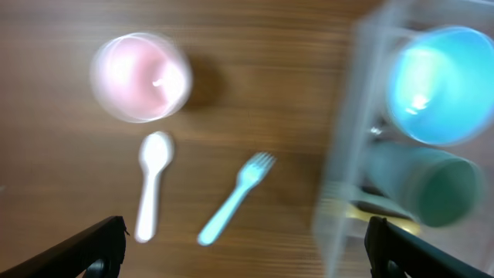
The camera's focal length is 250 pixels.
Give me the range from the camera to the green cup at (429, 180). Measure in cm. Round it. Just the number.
24

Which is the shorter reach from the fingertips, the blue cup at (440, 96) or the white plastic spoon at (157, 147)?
white plastic spoon

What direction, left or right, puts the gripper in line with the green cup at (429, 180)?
right

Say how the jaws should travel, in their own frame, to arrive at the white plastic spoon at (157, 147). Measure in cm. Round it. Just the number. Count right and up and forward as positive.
[-11, -8, 21]

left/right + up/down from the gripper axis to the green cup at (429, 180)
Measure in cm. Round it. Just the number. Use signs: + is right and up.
[18, -7]

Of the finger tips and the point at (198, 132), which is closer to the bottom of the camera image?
the finger tips

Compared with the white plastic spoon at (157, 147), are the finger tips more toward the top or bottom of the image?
bottom

